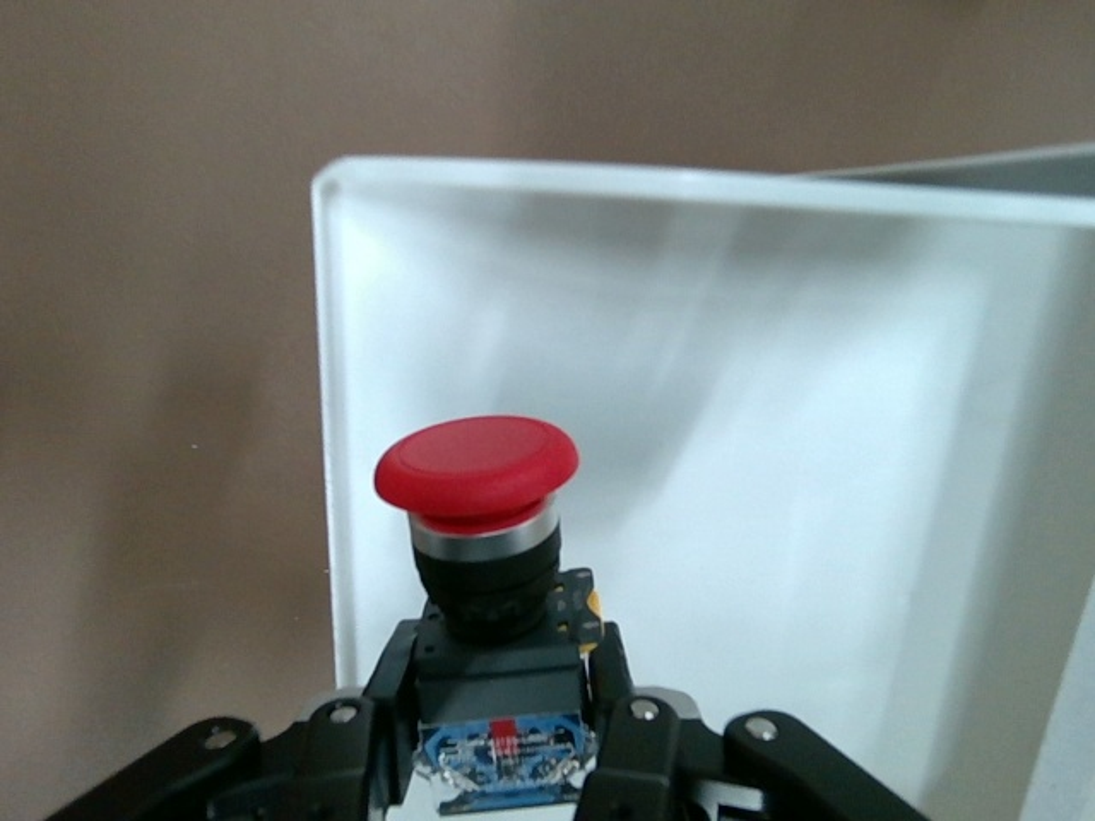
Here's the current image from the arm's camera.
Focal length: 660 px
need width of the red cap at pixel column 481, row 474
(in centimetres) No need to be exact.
4cm

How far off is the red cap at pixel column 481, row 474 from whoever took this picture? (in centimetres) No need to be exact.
12cm

